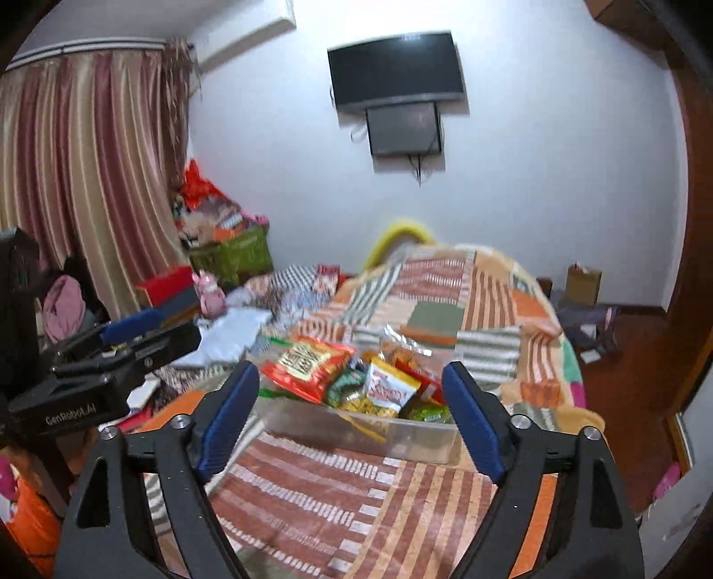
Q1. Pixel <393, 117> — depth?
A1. approximately 125 centimetres

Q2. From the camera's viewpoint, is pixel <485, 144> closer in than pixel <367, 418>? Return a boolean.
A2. false

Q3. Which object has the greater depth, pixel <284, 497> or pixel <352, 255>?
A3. pixel <352, 255>

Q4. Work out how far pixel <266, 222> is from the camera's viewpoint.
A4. approximately 190 centimetres

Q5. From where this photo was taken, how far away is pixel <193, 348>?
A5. approximately 14 centimetres

